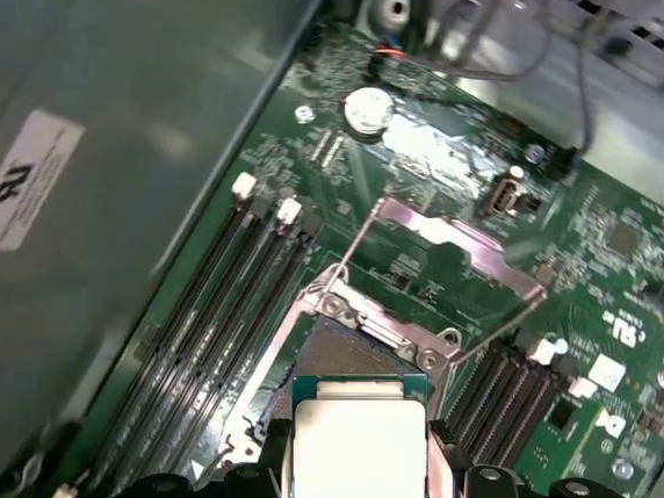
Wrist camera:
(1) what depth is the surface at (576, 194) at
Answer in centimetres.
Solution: 19.9 cm
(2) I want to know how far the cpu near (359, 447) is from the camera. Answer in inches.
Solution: 5.8 in
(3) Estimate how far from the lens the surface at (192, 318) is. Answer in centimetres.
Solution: 19.5 cm
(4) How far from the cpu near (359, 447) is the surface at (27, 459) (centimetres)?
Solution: 12.9 cm
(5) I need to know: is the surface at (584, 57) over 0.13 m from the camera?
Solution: Yes
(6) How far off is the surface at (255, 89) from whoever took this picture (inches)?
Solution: 7.4 in
